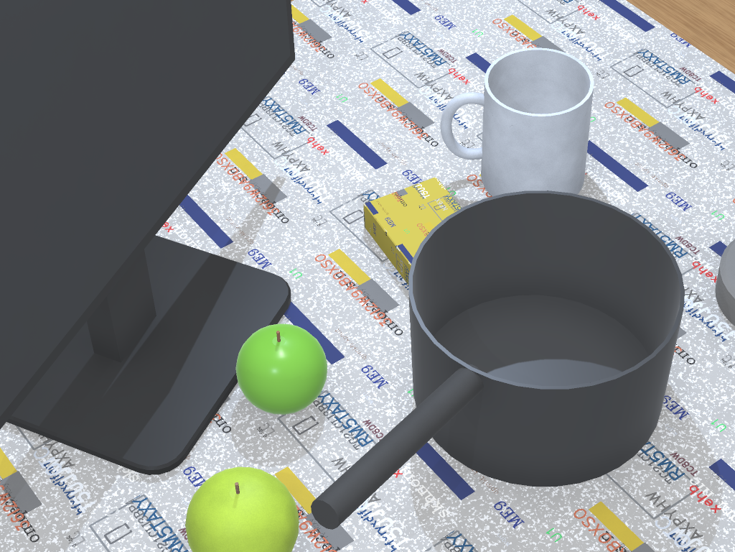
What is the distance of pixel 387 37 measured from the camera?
4.962 ft

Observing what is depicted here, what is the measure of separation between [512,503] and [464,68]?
20.08 inches

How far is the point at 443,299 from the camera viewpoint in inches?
47.89

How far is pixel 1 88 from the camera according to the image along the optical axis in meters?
0.93

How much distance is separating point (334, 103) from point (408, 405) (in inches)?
14.71

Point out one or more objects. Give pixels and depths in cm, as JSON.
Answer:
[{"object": "monitor", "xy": [100, 196], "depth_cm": 108.3}, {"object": "pot", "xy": [535, 325], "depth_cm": 123.5}]

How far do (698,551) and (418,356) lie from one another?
0.796ft

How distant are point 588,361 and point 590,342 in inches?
0.81

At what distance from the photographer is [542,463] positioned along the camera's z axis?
110.8cm

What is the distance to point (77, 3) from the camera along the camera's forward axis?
3.218ft

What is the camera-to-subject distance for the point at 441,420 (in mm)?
1024

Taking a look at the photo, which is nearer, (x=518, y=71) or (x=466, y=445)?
(x=466, y=445)

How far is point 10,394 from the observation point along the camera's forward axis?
1048mm

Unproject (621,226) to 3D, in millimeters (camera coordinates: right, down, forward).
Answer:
(195, -38, 1171)

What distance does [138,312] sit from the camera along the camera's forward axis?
1214 millimetres

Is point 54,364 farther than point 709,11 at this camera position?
No

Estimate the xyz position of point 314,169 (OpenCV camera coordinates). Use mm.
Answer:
(-48, -95, 1379)
